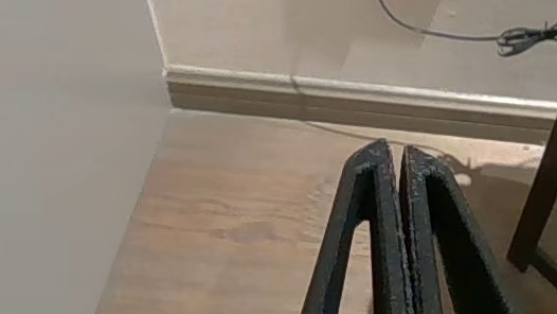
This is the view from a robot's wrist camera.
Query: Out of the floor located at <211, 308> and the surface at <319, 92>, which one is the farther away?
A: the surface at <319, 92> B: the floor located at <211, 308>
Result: A
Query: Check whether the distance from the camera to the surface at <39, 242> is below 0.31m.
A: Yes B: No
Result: B
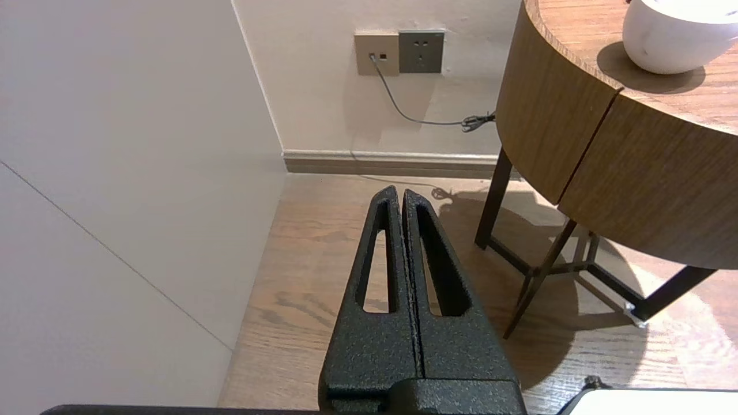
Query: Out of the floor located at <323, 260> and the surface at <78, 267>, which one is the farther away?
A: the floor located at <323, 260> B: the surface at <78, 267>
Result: A
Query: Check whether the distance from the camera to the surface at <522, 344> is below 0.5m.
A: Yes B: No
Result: B
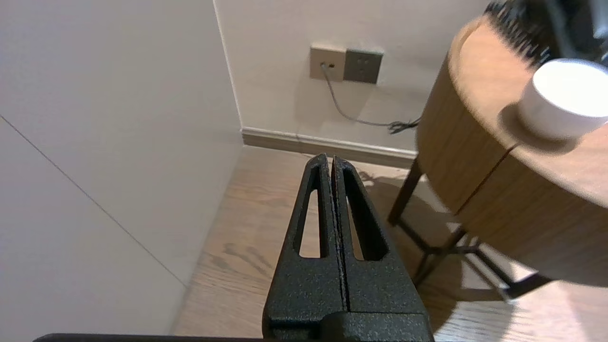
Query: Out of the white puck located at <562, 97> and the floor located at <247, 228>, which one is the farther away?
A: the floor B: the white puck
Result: A
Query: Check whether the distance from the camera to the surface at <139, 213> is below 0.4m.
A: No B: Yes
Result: A
